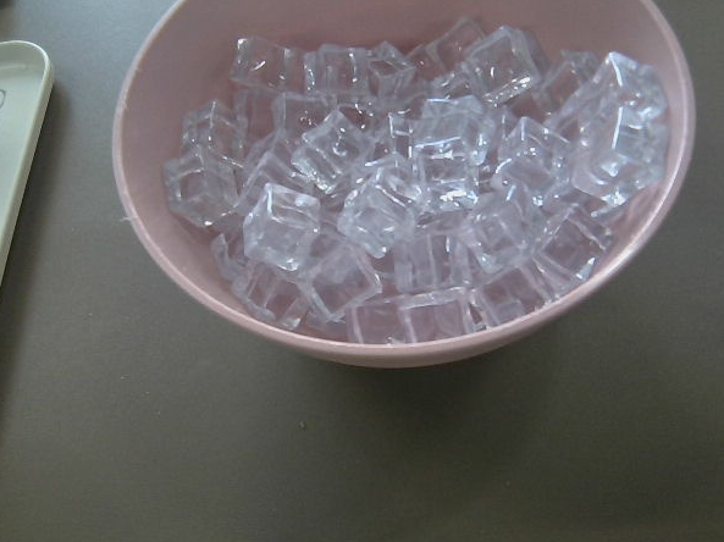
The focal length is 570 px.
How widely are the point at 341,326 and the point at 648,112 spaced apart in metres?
0.131

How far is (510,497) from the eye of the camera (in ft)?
0.750

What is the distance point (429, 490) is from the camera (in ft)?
0.765

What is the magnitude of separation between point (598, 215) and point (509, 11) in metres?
0.108

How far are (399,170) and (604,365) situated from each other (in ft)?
0.409

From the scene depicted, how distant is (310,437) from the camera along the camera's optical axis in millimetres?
248

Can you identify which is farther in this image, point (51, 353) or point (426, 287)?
point (51, 353)

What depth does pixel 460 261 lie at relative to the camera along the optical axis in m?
0.211

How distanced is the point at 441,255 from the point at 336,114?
0.079m

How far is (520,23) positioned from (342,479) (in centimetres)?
21.2

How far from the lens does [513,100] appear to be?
0.241m

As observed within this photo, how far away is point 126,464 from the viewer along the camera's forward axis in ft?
0.827

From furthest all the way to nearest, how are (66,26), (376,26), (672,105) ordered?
(66,26), (376,26), (672,105)

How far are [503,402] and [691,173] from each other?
0.153m

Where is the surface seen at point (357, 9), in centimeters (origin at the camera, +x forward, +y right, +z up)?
(26.5, -0.2, 12.2)

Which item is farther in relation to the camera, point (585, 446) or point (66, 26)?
point (66, 26)

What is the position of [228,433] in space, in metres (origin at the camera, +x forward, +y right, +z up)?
(0.253, -0.059, -0.072)

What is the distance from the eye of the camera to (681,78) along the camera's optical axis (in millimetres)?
188

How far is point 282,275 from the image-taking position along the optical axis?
21.5 cm

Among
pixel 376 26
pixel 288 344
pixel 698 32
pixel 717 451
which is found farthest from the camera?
pixel 698 32

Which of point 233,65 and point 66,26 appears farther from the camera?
point 66,26

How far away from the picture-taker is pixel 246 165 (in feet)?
0.794

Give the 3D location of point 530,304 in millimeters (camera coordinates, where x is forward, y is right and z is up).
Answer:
(202, 60, -12)
